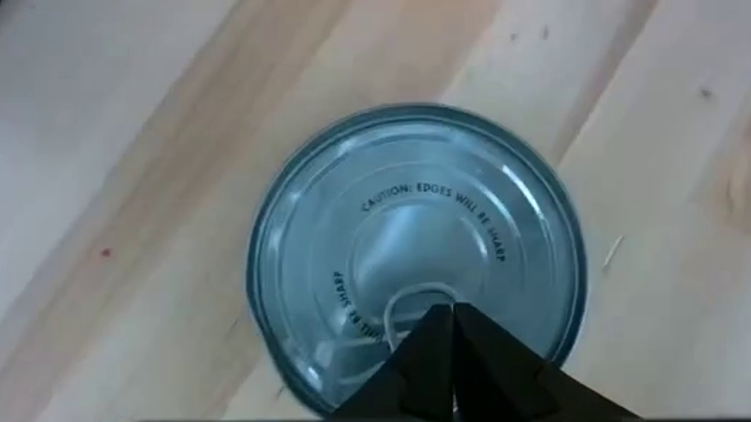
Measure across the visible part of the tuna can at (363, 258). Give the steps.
Physical size ~ 9.0 cm
Opposite edges: (248, 283), (573, 213)
Size in the image = sqrt((573 - 248)**2 + (283 - 213)**2) = 332 px
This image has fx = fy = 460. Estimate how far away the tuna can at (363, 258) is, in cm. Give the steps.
Distance from the camera = focal length * physical size / size in the image = 460 * 9.0 / 332 = 12.5 cm
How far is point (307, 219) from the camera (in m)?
0.124
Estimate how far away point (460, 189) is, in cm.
12.5
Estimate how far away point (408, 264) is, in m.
0.124
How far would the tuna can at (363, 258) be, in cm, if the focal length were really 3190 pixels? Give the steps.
Distance from the camera = focal length * physical size / size in the image = 3190 * 9.0 / 332 = 86.5 cm
